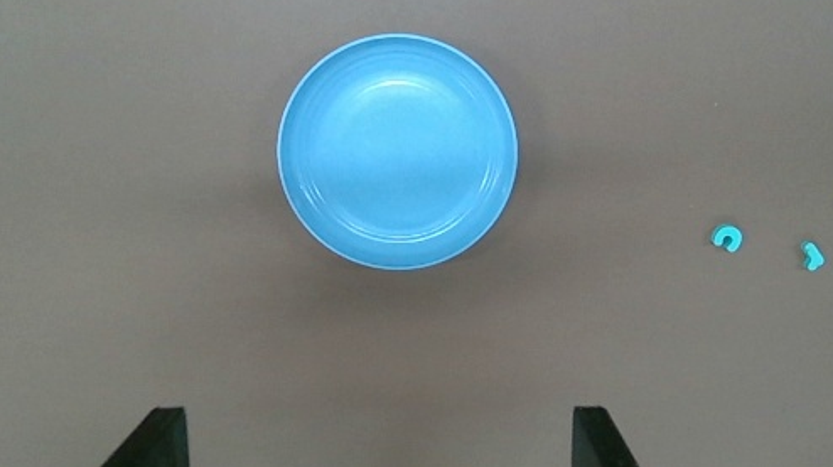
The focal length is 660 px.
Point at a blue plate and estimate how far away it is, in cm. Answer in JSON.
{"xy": [397, 154], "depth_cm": 55.6}
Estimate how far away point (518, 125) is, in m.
0.561
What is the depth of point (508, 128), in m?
0.538
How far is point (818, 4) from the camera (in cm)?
54.6
